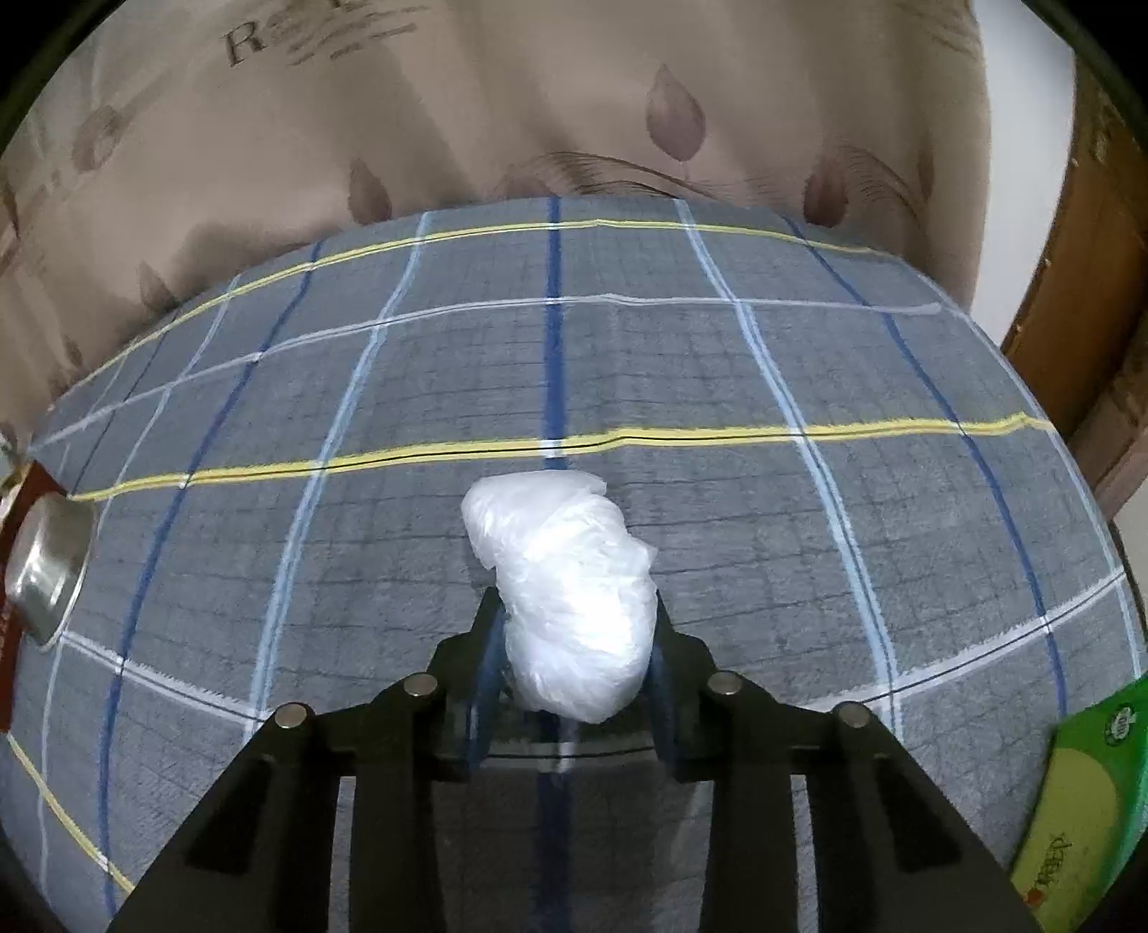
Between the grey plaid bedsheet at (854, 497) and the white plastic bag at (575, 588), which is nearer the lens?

white plastic bag

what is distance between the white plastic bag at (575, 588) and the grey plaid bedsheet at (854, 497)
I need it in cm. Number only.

11.9

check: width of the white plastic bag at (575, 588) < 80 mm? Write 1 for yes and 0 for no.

1

